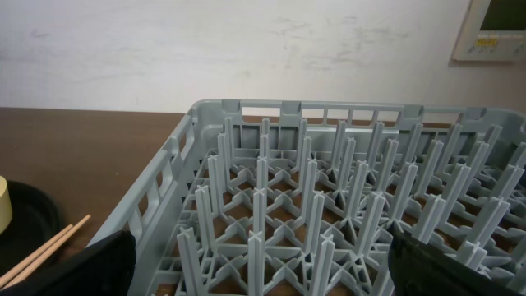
> On which side, left or right, of the fingers is the round tray at [37, 221]?
Left.
> Robot self-check: advance 81 millimetres in gripper direction; still short of the round tray at [37, 221]? Yes or no?
Yes.
